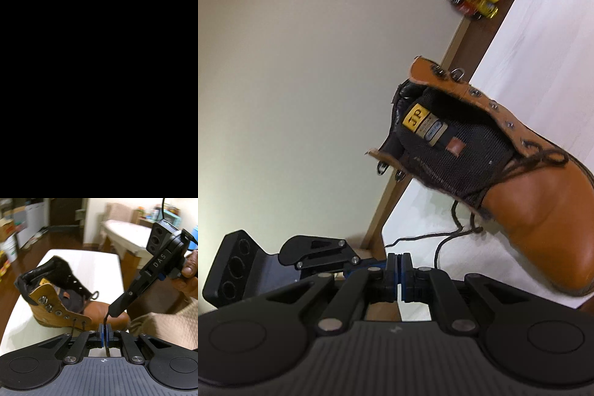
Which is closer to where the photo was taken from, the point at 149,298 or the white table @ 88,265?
the white table @ 88,265
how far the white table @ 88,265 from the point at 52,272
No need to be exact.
approx. 27cm
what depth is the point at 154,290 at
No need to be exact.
approx. 143cm
